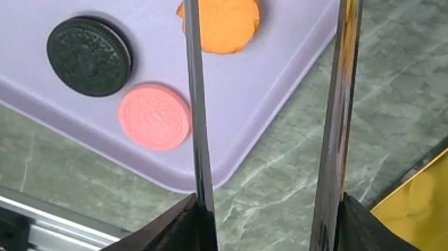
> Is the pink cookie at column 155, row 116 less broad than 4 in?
yes
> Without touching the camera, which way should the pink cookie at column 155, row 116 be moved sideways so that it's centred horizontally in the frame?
right
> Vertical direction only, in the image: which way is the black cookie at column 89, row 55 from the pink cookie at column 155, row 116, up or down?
up
